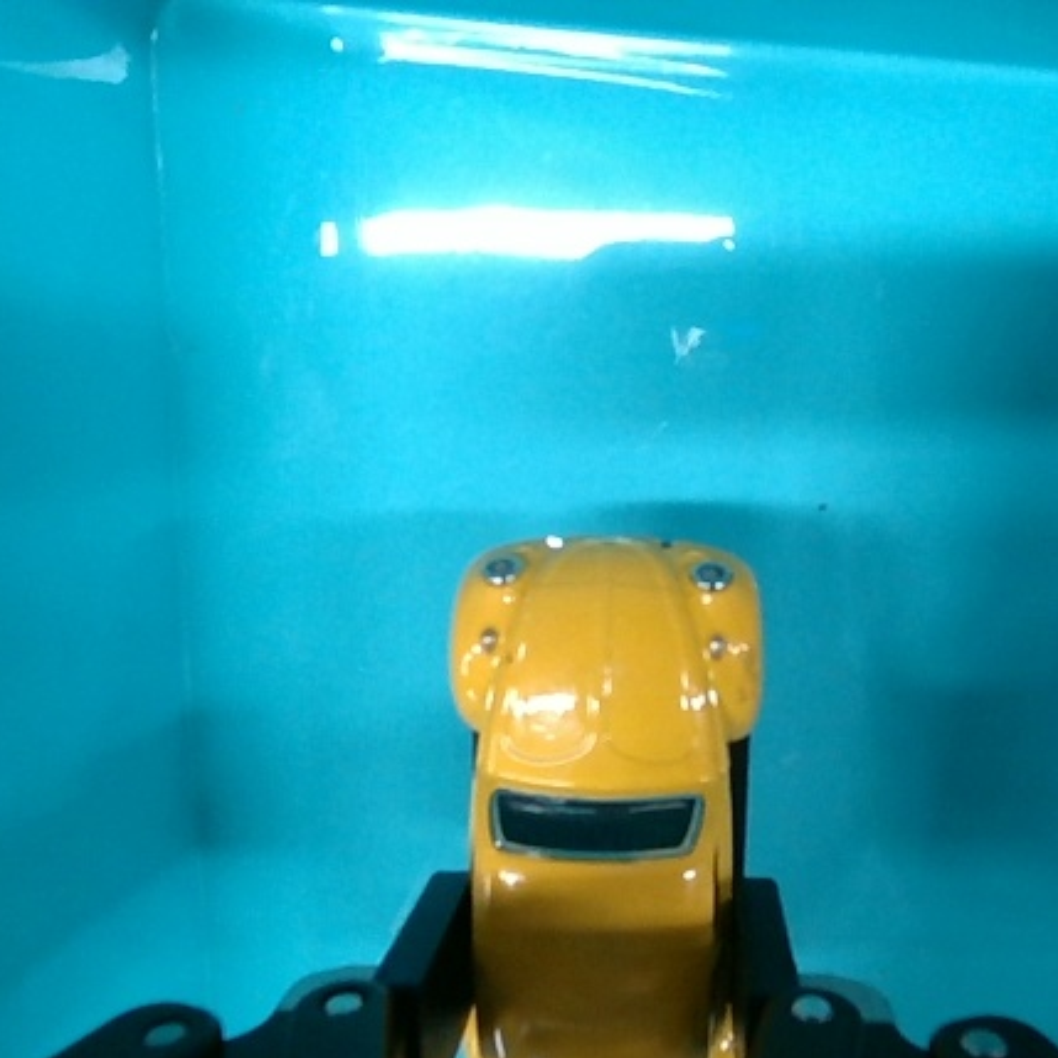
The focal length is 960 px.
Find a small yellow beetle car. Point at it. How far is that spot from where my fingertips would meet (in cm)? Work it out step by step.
Where the fingertips would meet: pixel (601, 963), depth ≈ 16.4 cm
Small yellow beetle car: pixel (598, 852), depth ≈ 13.4 cm
Forward = object depth − fingertip depth = 13.4 − 16.4 = -3.0 cm
Right of the fingertips ≈ 0.1 cm
Down from the fingertips ≈ -2.7 cm
Total distance = √(forward² + right² + down²) = √((-3.0)² + 0.1² + (-2.7)²) = 4.0 cm
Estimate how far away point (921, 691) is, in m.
0.208
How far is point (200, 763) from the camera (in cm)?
22.3
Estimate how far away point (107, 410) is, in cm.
18.2
